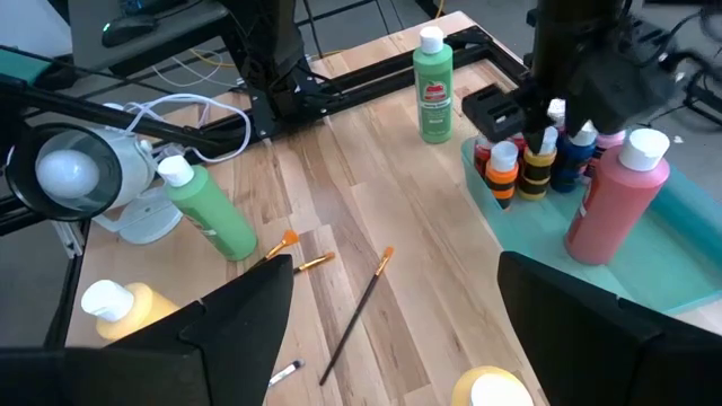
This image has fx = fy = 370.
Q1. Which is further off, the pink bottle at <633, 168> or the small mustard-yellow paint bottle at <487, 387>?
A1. The pink bottle

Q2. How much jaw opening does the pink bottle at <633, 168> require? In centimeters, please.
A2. 5.1 centimeters

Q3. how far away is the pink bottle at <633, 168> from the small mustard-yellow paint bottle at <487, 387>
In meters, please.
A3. 0.215 meters

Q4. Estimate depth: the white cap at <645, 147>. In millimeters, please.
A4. 278 millimeters

